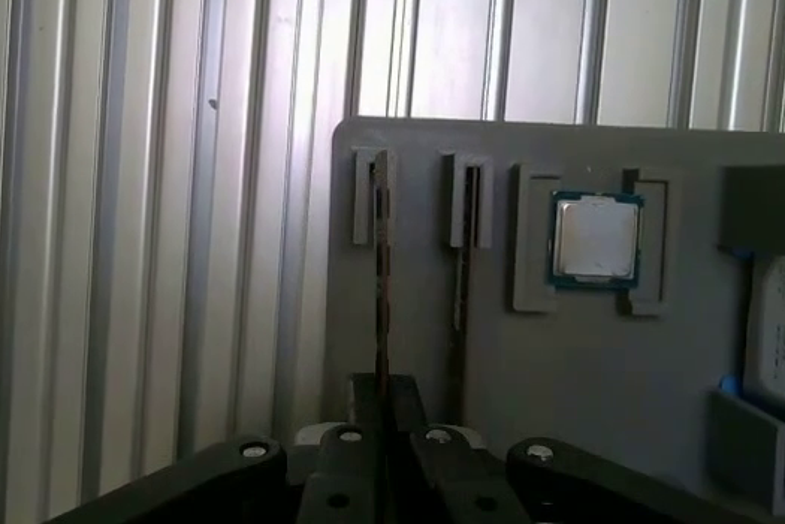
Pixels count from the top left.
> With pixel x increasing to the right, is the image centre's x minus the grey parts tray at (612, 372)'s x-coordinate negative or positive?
negative
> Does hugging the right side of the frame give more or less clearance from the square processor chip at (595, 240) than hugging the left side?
less
